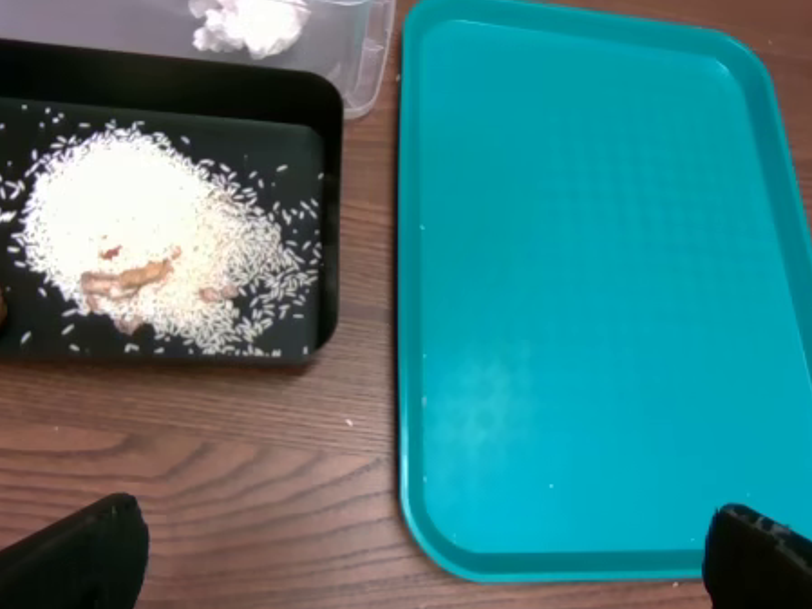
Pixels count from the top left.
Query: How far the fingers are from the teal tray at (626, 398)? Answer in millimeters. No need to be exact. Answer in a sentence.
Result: The distance separating the teal tray at (626, 398) from the fingertips is 306 millimetres.
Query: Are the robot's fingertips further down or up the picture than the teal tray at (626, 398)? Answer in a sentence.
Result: The robot's fingertips are further down in the picture.
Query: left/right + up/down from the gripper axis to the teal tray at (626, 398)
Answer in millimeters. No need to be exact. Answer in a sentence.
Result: The in-plane displacement from the gripper axis to the teal tray at (626, 398) amounts to 126 millimetres to the right and 136 millimetres down.
